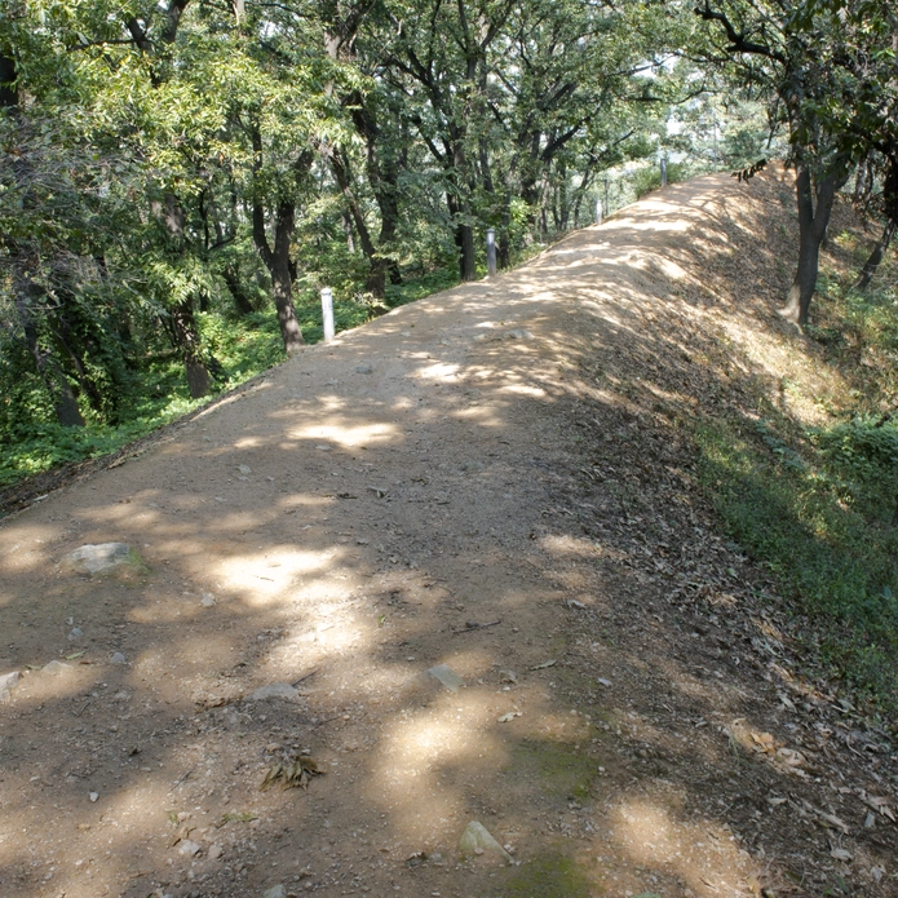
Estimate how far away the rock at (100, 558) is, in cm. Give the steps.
Endpoints: (60, 562), (131, 554)
True size ≈ 38.6 cm
Size in pixels = √((131 − 60)² + (562 − 554)²) = 71 px
Focal length ≈ 1030 px
Depth = focal length × true size / size in pixels = 1030 × 38.6 / 71 = 560.0 cm
